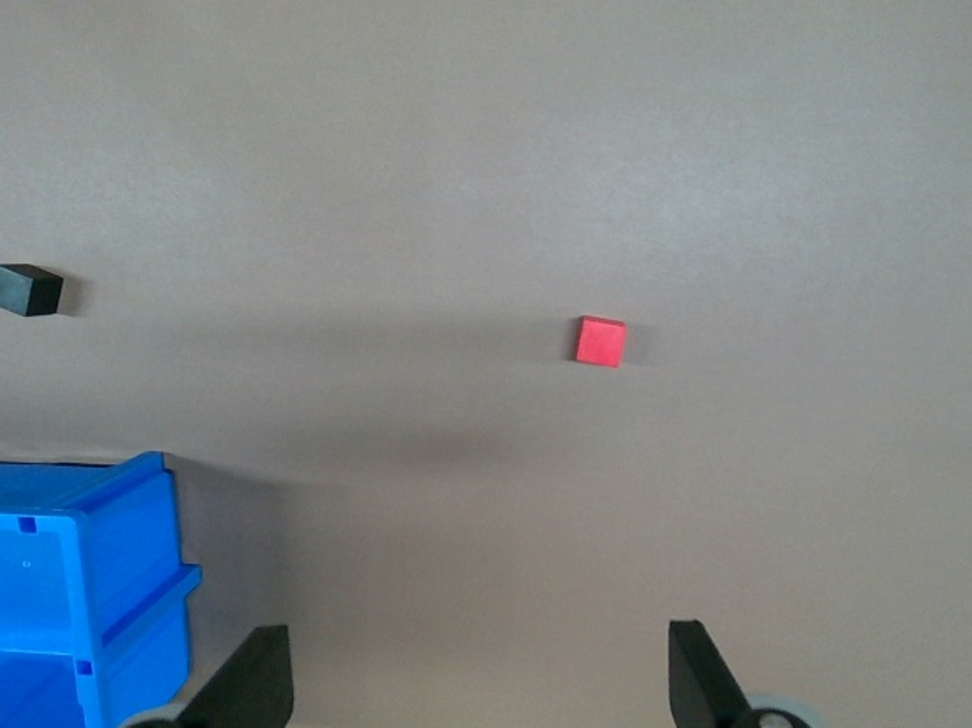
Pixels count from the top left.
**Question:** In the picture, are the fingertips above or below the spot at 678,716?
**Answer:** above

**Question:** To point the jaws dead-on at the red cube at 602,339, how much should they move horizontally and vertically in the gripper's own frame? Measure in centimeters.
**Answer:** 7.9 cm right / 6.7 cm up

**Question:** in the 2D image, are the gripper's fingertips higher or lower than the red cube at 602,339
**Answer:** lower

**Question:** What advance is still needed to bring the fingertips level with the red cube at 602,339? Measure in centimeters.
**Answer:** 37.1 cm

